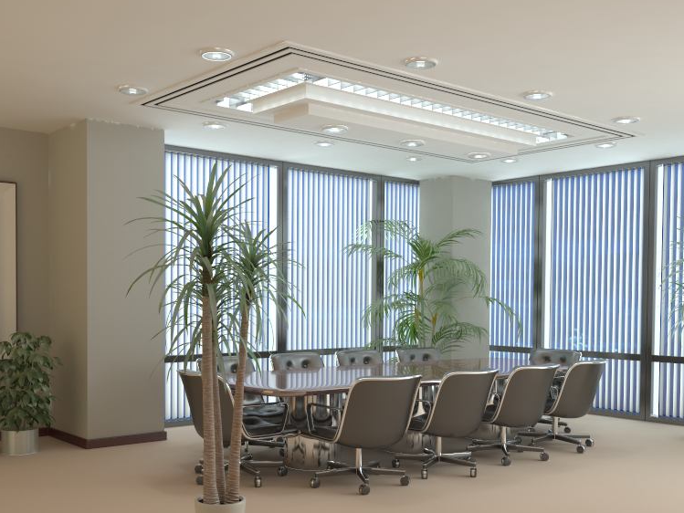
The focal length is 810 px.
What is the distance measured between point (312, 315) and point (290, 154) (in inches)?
81.9

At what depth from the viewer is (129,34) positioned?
5115mm

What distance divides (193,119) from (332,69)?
204cm

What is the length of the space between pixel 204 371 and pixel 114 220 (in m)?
4.11

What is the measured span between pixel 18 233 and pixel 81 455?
2366 mm

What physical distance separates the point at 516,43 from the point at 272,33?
1554 millimetres

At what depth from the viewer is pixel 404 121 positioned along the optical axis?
7.11m

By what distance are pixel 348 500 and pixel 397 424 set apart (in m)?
0.69

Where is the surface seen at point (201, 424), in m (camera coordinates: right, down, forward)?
(-1.06, 1.26, 5.96)

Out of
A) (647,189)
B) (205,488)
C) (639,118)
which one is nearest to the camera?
(205,488)

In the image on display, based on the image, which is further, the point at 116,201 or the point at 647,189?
the point at 647,189

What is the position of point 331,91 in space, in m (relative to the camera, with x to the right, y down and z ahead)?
(-0.08, -1.28, 6.45)

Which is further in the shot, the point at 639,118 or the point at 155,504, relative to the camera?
the point at 639,118

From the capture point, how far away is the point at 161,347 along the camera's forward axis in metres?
7.81

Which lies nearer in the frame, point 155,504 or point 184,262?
point 155,504

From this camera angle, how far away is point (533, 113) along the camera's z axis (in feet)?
23.7

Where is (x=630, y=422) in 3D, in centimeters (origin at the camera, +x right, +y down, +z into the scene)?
(335, 193, 932)

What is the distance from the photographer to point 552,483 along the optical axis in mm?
6106

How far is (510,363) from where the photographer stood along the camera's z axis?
8.29 meters

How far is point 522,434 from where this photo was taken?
308 inches

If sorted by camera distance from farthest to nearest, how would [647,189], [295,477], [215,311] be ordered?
1. [647,189]
2. [295,477]
3. [215,311]

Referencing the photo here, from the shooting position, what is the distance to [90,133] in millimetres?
7439

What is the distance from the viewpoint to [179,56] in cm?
556
